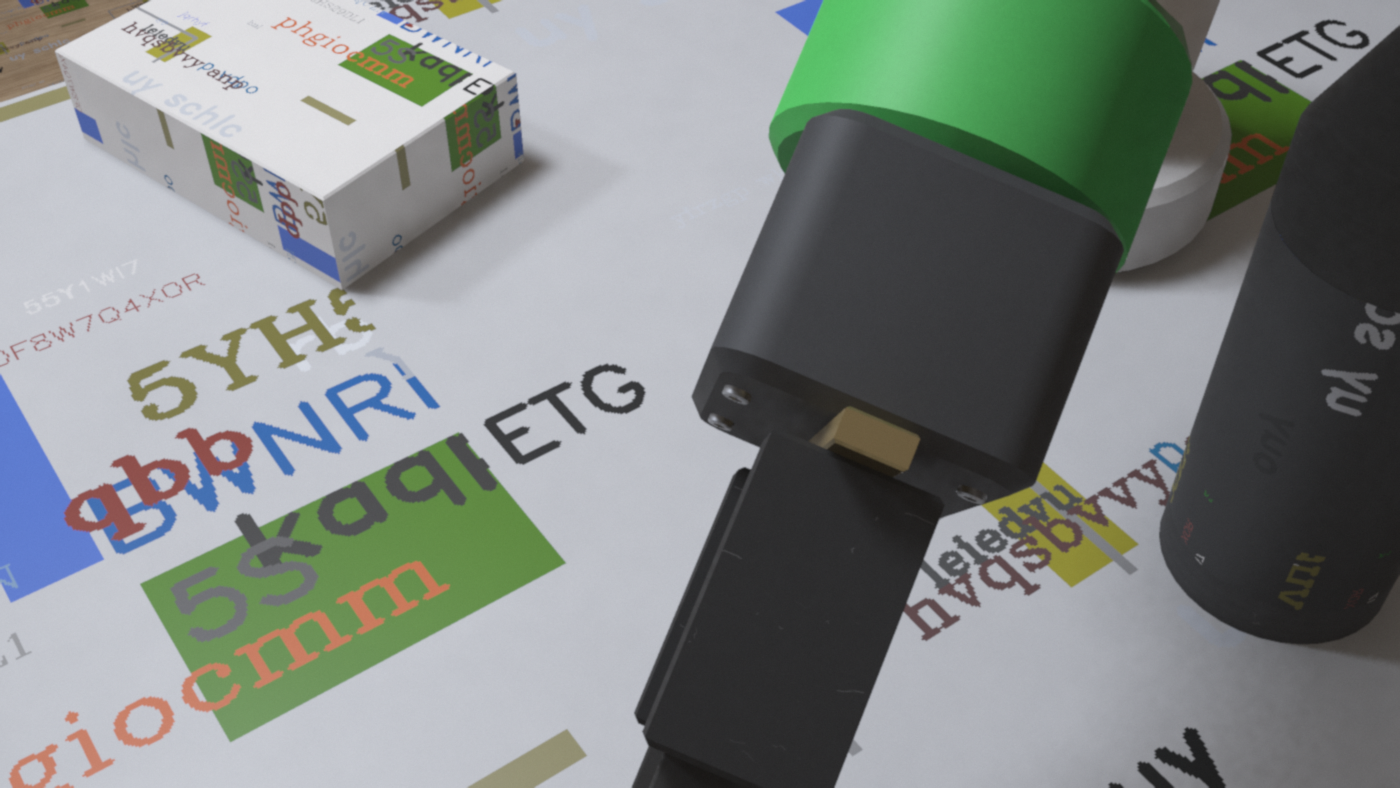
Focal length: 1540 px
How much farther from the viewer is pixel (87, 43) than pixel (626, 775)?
About 0.164 m
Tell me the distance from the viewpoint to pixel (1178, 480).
About 0.436 m
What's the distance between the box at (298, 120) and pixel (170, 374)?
About 0.099 m
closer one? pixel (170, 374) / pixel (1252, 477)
Pixel (1252, 477)
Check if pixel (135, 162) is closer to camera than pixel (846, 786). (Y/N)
N
